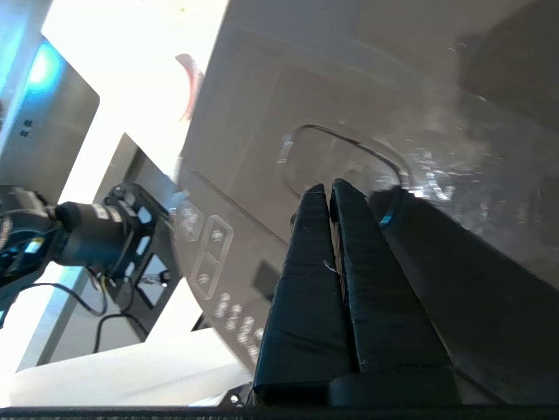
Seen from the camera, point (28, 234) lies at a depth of 0.459m.
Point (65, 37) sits 0.852m from the camera.
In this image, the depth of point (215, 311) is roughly 0.211m.
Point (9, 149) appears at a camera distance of 1.064m.
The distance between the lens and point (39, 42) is 1.007m.
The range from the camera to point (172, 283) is 0.515m.
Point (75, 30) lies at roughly 0.817m from the camera.
